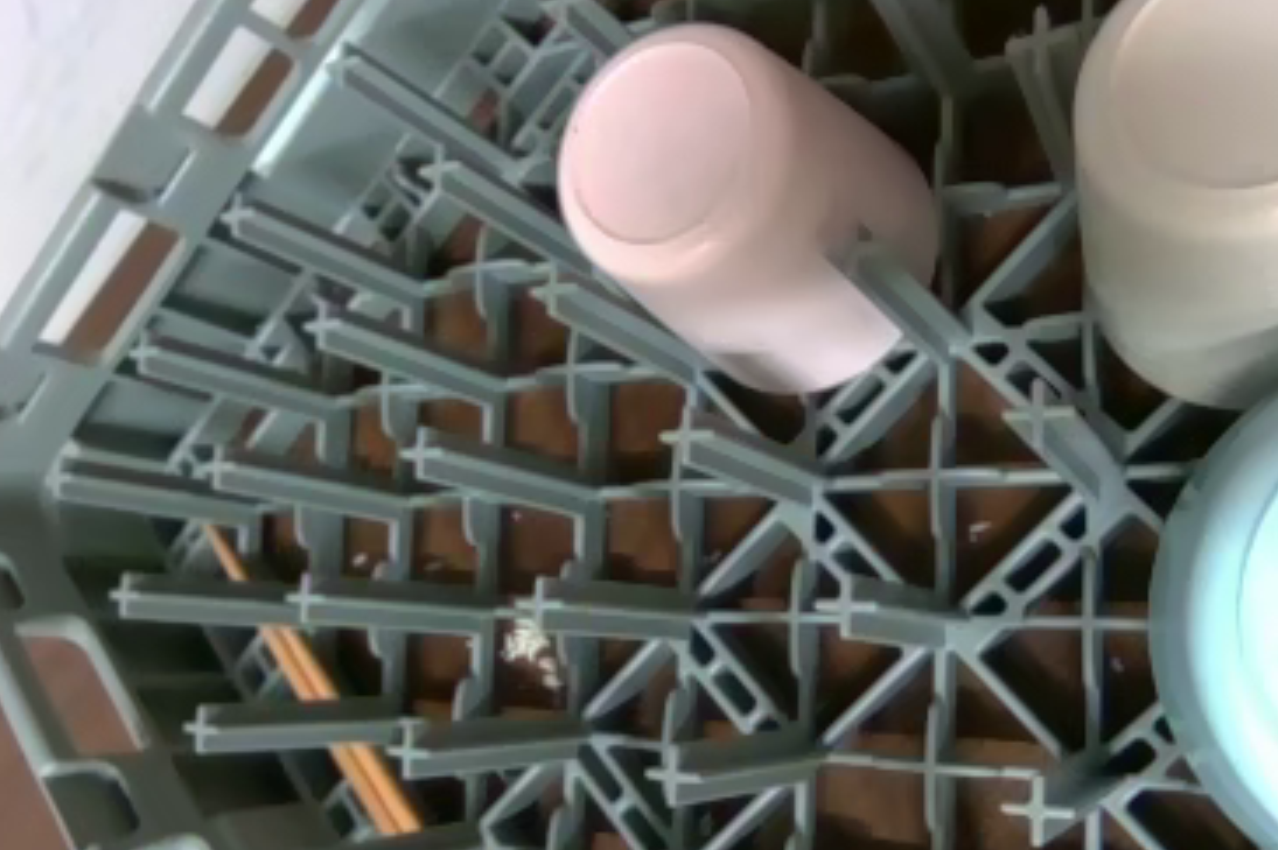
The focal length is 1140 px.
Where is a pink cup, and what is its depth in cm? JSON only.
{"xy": [730, 169], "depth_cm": 23.5}
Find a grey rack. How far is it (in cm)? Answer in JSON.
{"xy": [572, 466], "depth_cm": 36.1}
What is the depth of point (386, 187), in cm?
40.2
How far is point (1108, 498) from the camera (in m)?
0.276
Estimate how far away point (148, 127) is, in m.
0.352
